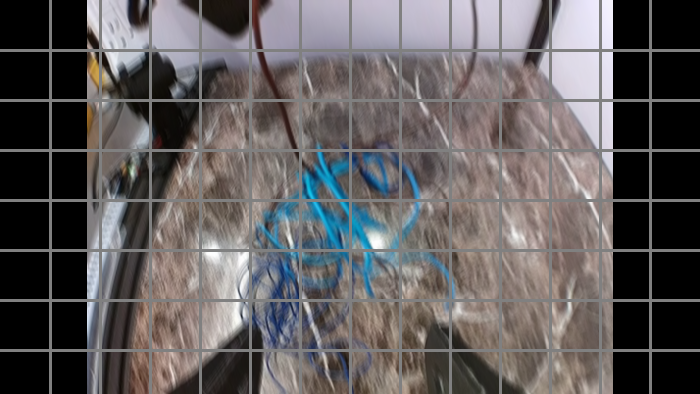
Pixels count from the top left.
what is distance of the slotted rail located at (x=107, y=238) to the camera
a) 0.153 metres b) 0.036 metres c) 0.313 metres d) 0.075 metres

c) 0.313 metres

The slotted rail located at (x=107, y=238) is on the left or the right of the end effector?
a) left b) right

a) left

